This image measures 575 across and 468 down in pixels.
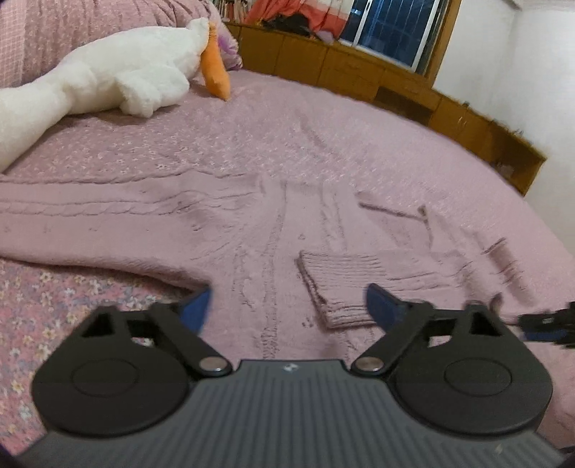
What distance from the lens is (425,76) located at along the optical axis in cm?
234.7

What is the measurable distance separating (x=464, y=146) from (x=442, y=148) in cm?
149.8

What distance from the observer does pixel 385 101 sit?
7.407 ft

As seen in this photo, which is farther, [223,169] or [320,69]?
[320,69]

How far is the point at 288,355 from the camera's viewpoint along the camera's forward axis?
0.501ft

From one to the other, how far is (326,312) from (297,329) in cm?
2.8

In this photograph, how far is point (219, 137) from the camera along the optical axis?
1.386 feet

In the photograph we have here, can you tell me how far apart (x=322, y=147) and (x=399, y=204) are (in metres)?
0.197

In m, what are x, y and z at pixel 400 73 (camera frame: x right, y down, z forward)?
(0.979, -1.339, 1.997)

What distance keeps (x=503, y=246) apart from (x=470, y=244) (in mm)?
57

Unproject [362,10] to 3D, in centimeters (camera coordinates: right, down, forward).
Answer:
(73.1, -220.8, 205.5)

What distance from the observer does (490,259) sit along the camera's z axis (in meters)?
0.325

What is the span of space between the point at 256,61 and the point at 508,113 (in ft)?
8.607

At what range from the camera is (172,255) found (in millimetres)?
185

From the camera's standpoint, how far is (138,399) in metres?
0.041

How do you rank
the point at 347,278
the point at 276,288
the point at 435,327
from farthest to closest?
the point at 347,278 > the point at 276,288 > the point at 435,327

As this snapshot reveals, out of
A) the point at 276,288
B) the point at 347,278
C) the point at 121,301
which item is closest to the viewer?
the point at 121,301

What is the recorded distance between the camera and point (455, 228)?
14.66 inches

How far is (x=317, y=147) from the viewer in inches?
19.74

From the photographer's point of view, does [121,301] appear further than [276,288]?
No

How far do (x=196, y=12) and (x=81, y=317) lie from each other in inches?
42.23

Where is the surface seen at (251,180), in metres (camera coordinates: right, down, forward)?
(-0.050, -0.049, 0.309)

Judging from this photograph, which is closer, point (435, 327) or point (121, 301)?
point (435, 327)
